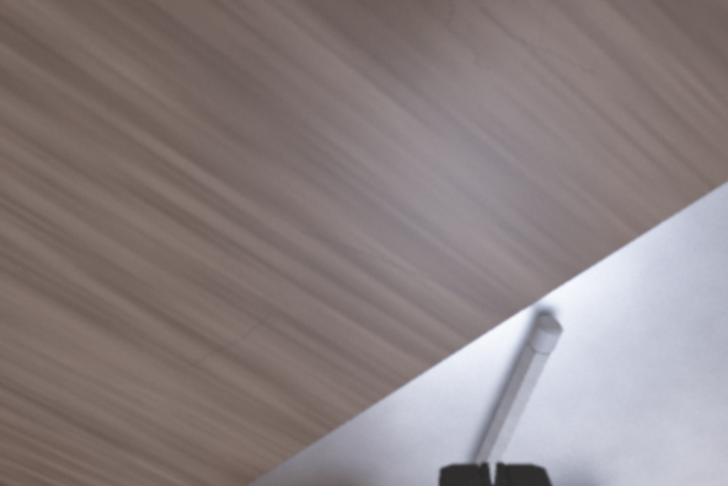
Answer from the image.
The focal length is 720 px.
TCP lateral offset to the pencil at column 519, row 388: right 2.2cm
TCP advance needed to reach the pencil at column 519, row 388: 7.3cm
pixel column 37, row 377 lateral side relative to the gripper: left
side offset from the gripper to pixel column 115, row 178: left 8.4cm
